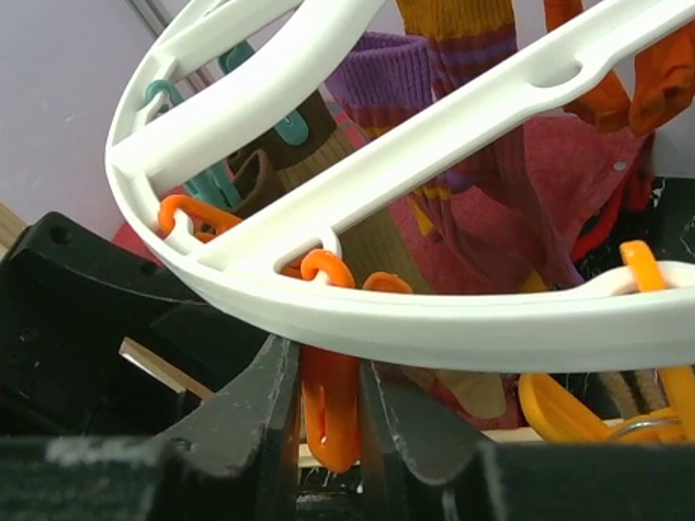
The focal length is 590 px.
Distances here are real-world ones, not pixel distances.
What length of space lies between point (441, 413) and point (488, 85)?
0.234 ft

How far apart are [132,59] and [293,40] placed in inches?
29.95

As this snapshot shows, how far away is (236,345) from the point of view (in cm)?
20.8

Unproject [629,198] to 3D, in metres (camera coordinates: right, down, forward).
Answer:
(0.292, -0.064, 0.616)

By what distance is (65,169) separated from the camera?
0.799 m

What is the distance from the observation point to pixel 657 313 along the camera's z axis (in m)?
0.085

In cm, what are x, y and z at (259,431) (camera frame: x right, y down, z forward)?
(-1.3, 2.4, 8.4)

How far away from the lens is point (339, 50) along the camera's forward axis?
18.2cm

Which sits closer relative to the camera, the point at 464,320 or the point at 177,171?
the point at 464,320

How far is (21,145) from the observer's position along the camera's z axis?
2.462 feet

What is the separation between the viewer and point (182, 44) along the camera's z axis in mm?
233

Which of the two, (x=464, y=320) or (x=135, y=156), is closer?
(x=464, y=320)

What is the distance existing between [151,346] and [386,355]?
133 mm

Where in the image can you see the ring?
(454,326)

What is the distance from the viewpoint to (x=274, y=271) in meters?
0.127

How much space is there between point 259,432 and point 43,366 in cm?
13.3

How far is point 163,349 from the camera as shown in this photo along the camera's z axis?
21.3 centimetres

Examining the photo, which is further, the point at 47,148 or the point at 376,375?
the point at 47,148
